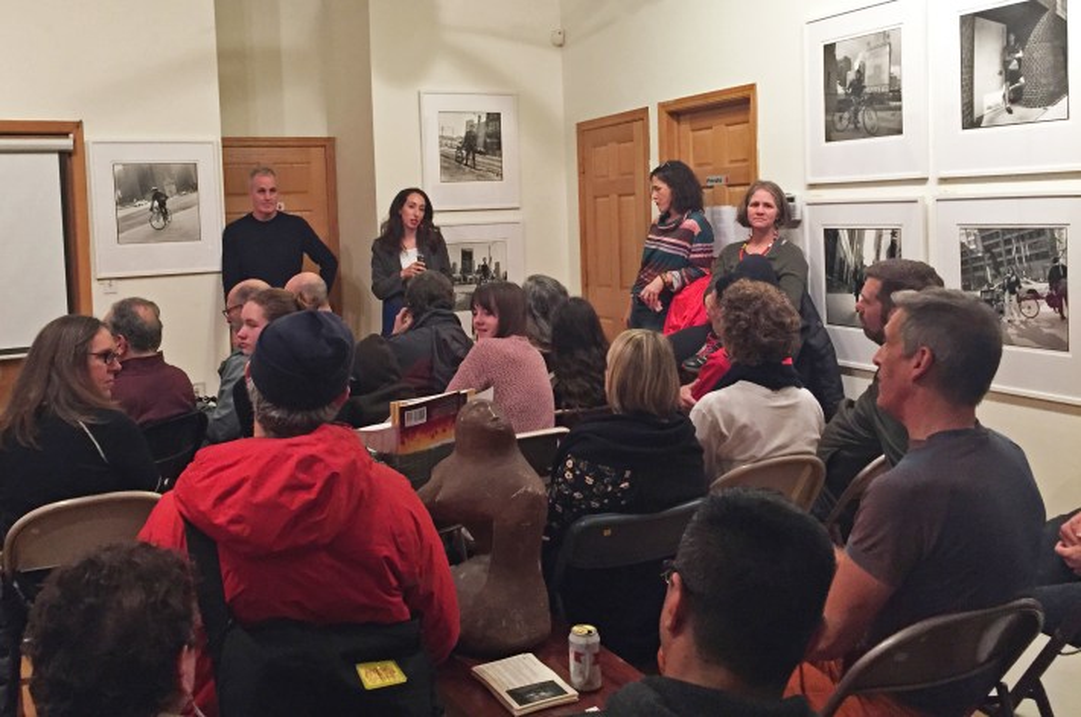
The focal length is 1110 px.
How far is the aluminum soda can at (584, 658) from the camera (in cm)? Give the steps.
Opposite edges: (583, 623), (586, 692)
Physical span ~ 15.2 cm
Span in the image = sqrt((586 - 583)**2 + (692 - 623)**2) = 69 px
Distance from the camera = focal length * physical span / span in the image = 1110 * 15.2 / 69 = 244.5 cm
